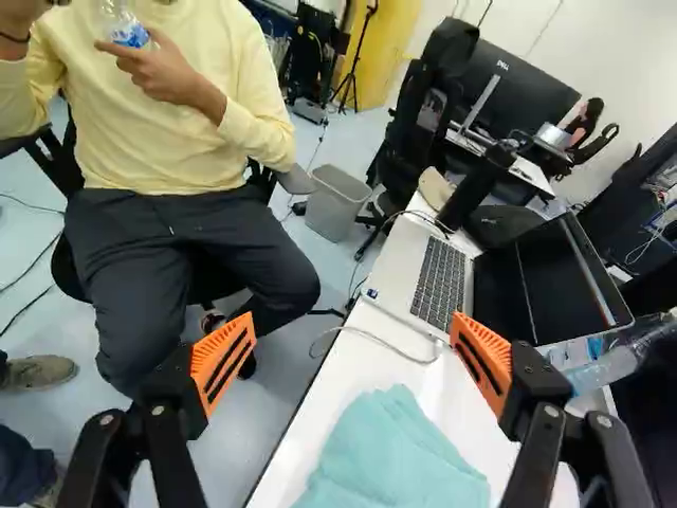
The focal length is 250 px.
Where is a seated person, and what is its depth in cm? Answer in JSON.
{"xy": [175, 116], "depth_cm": 50.5}
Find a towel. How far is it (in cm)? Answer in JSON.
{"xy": [391, 455], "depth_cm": 28.6}
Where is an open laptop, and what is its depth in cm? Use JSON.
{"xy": [443, 280], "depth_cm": 54.2}
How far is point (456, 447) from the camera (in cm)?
33.9
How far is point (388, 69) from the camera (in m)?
3.703
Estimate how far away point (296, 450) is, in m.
0.277
